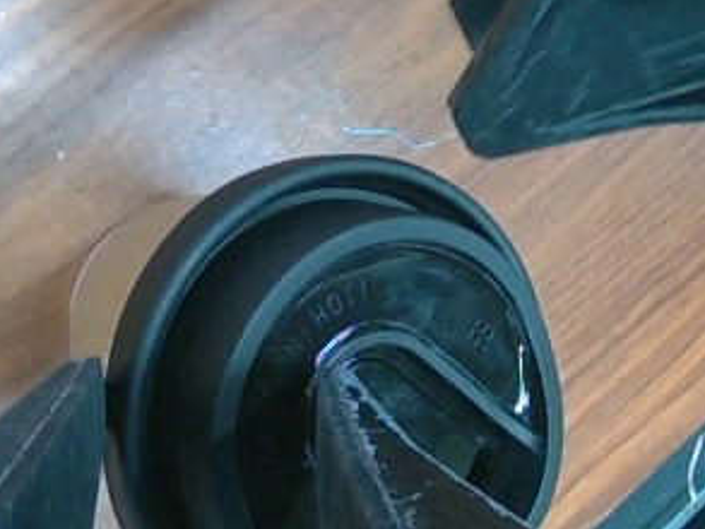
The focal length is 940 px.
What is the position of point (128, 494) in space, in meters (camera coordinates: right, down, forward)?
(-0.035, 0.035, 0.143)

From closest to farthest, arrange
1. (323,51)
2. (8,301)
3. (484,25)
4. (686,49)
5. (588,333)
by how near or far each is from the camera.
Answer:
(686,49), (484,25), (8,301), (323,51), (588,333)

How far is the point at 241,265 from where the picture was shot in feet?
0.477

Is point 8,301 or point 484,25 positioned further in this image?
point 8,301

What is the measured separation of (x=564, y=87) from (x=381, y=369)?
0.053 m

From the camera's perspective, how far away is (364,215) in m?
0.153

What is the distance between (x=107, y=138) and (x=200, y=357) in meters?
0.114

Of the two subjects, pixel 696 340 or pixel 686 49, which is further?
pixel 696 340

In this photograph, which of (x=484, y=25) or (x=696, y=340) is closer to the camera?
(x=484, y=25)

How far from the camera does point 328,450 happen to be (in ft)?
0.391

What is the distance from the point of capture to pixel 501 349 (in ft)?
0.557

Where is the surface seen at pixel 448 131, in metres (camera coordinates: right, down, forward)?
(0.028, -0.041, 0.287)

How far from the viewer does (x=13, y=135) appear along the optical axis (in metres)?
0.224

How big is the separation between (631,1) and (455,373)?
6.6 cm

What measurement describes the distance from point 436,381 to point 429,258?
0.068 ft

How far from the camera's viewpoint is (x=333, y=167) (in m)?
0.159

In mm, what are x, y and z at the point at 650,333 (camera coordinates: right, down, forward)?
(103, 23, 337)

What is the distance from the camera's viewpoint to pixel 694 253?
13.54 inches

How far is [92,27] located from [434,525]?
18.1 centimetres

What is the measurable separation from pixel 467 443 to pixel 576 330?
16.3 cm

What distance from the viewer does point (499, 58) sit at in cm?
14.2

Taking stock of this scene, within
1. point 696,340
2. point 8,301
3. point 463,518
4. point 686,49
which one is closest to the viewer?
point 463,518

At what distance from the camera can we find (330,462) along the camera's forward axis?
0.116 metres
